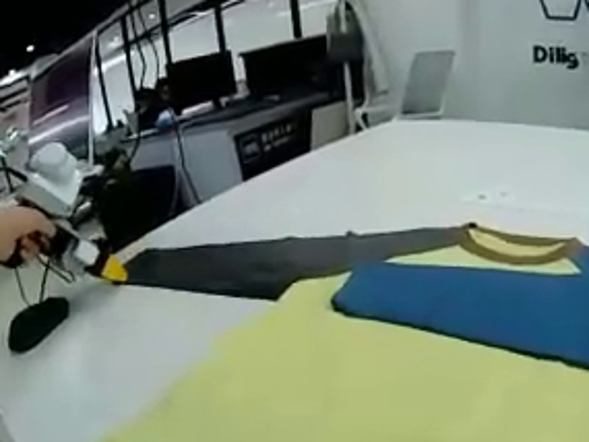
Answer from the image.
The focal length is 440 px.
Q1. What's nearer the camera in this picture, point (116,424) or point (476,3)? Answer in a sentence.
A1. Looking at point (116,424) and point (476,3), what sits nearer the lens is point (116,424).

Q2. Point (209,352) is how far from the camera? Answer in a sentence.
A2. Looking through the camera, point (209,352) is about 35.3 centimetres away.

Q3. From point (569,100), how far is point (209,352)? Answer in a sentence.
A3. distance from point (569,100) to point (209,352) is roughly 261.6 centimetres

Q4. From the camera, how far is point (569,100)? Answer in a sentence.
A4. Point (569,100) is at a depth of 217.2 centimetres.

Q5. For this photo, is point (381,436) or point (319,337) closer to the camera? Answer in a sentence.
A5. The nearer to the camera, of point (381,436) and point (319,337), is point (381,436).

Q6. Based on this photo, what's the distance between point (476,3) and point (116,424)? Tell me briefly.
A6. Straight-line distance, point (476,3) to point (116,424): 281.0 centimetres.

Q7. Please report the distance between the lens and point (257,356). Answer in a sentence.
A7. Point (257,356) is at a depth of 33.3 centimetres.

